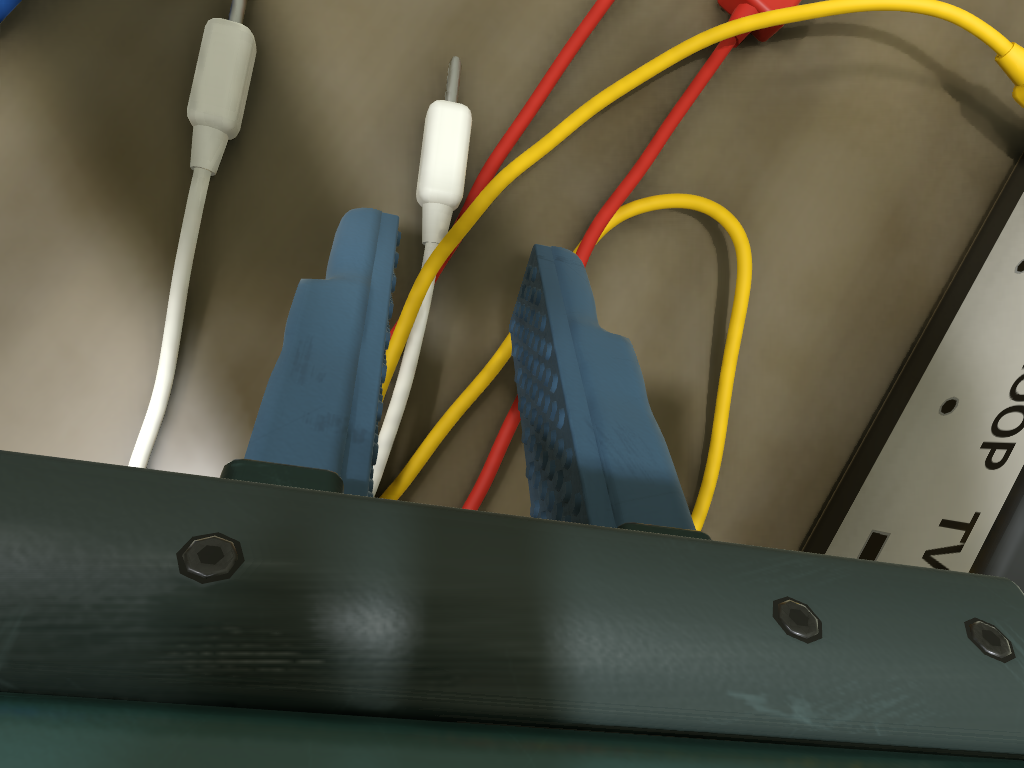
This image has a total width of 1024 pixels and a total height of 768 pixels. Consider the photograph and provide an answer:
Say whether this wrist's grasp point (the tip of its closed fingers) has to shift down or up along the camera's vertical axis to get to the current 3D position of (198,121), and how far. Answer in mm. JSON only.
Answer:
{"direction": "up", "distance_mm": 42}

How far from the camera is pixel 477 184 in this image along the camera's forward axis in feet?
0.68

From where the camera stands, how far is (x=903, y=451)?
0.689ft

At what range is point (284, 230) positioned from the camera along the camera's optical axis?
198 mm

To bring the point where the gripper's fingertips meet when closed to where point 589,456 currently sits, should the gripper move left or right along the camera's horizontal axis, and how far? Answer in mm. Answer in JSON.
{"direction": "right", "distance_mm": 21}

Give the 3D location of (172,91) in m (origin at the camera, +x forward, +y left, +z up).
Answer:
(0.193, 0.087, 0.075)

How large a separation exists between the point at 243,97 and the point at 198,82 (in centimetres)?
1.1

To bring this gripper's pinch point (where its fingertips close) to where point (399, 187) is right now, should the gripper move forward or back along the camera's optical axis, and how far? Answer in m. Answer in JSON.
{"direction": "forward", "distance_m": 0.054}

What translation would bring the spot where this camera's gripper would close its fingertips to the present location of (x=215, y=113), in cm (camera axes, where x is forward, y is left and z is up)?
(3.3, 6.2, 4.4)

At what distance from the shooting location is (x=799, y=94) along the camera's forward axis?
23.3 cm

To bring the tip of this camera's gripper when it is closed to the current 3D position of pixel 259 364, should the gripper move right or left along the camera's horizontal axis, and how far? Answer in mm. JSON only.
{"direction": "left", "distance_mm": 54}

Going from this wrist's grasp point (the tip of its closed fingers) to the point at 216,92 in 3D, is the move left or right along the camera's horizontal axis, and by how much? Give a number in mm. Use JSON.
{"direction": "left", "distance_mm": 61}

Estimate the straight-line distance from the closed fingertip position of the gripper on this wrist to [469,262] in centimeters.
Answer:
5.9

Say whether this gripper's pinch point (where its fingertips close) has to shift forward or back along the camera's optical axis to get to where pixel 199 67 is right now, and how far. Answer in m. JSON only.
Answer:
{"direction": "forward", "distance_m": 0.034}

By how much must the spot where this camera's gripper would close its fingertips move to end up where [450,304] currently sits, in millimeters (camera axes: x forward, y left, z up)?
(56, 6, -1)

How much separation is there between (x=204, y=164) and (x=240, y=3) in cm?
4.3

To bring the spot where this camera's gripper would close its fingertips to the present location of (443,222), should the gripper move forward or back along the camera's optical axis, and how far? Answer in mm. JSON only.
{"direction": "forward", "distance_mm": 47}

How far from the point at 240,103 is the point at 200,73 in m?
0.01

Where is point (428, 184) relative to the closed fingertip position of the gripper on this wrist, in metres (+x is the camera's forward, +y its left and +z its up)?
(0.044, 0.011, 0.029)

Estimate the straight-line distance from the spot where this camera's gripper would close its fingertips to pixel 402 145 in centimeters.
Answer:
7.2
